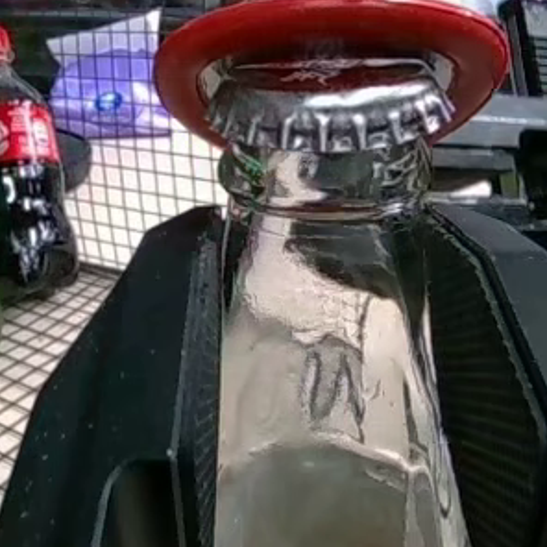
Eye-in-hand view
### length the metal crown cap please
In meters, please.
0.029m.

